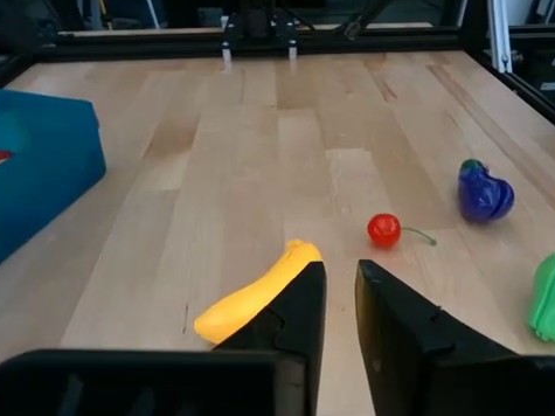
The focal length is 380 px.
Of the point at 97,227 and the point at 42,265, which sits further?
the point at 97,227

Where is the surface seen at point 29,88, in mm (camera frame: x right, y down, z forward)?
(-346, -168, 557)

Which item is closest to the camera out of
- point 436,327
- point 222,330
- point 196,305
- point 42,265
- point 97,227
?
point 436,327

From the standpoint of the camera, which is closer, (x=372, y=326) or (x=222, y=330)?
(x=372, y=326)

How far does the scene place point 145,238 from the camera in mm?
308

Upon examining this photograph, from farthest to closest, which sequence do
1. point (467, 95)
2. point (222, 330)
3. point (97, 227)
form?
point (467, 95)
point (97, 227)
point (222, 330)

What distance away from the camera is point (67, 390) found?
3.7cm

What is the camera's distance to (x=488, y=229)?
0.967 ft

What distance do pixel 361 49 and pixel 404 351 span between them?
65.1 cm

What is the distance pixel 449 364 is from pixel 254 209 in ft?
0.927

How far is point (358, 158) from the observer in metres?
0.385

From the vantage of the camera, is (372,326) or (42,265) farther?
(42,265)

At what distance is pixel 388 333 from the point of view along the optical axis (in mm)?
74

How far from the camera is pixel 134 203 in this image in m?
0.343

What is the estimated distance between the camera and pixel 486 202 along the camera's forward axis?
0.927 ft

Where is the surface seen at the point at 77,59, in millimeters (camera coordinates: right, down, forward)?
(-324, -243, 642)

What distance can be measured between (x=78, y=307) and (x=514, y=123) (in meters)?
0.479

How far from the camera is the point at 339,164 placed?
377mm

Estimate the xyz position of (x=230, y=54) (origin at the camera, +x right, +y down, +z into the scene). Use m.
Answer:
(-0.075, -0.250, 0.624)

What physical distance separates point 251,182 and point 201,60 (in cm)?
36.0

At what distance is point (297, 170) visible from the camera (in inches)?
14.68

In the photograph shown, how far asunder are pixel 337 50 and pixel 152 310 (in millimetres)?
537

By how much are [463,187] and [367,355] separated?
264mm
